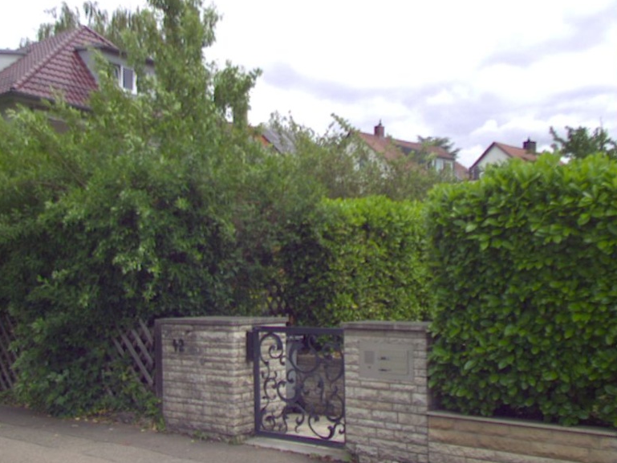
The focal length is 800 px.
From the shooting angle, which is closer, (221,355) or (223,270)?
(221,355)

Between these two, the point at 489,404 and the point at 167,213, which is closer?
the point at 489,404

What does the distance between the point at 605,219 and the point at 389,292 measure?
5.04 m

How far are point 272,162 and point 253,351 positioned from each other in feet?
10.2

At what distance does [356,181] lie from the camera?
1796 centimetres

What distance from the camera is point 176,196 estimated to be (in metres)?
8.22

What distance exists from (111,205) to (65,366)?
2.12m

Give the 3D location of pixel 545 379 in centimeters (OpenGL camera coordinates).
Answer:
(162, -100, -567)

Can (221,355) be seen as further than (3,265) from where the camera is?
No

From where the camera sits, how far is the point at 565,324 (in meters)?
5.54

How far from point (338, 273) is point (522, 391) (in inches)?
154

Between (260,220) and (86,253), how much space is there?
7.24 feet

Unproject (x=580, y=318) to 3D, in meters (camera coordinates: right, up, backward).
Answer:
(1.78, -0.57, -5.47)

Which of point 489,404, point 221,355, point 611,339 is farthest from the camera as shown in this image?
point 221,355

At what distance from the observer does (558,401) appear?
5.67m

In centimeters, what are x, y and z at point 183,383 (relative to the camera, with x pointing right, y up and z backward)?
(-124, -145, -774)

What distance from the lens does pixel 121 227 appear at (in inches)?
316

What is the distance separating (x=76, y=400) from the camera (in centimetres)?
874

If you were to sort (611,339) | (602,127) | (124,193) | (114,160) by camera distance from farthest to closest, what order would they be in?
1. (602,127)
2. (114,160)
3. (124,193)
4. (611,339)

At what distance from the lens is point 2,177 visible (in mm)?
8755

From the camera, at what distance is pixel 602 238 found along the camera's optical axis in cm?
527

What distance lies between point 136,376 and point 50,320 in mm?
1309

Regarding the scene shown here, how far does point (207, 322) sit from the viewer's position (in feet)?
24.9
